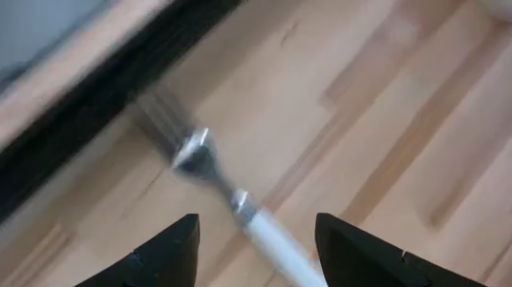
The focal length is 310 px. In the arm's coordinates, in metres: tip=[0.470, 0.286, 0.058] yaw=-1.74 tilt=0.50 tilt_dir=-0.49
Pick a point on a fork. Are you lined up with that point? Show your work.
Fork: at (213, 181)
Spot straight below the gripper: (236, 222)
Error right in the picture ≈ -0.013 m
Error up in the picture ≈ 0.021 m
Picture right, in the arm's axes = (cos(yaw), sin(yaw)) = (cos(-1.74), sin(-1.74)) = (-0.168, -0.986)
Picture up, in the arm's axes = (-sin(yaw), cos(yaw)) = (0.986, -0.168)
Move = error right × picture right + error up × picture up = -0.013 × (-0.168, -0.986) + 0.021 × (0.986, -0.168) = (0.023, 0.009) m
New position = tip + move = (0.470, 0.286) + (0.023, 0.009) = (0.493, 0.295) m
Distance to move = √(0.023² + 0.009²) = 0.025 m
Lined up (within 0.02 m)? 0.025 ≥ 0.02, so no
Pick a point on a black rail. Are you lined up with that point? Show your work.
Black rail: at (70, 143)
Spot straight below the gripper: (236, 222)
Error right in the picture ≈ -0.080 m
Error up in the picture ≈ 0.037 m
Picture right, in the arm's axes = (cos(yaw), sin(yaw)) = (cos(-1.74), sin(-1.74)) = (-0.168, -0.986)
Picture up, in the arm's axes = (-sin(yaw), cos(yaw)) = (0.986, -0.168)
Move = error right × picture right + error up × picture up = -0.080 × (-0.168, -0.986) + 0.037 × (0.986, -0.168) = (0.050, 0.073) m
New position = tip + move = (0.470, 0.286) + (0.050, 0.073) = (0.520, 0.359) m
Distance to move = √(0.050² + 0.073²) = 0.088 m
Lined up (within 0.02 m)? 0.088 ≥ 0.02, so no
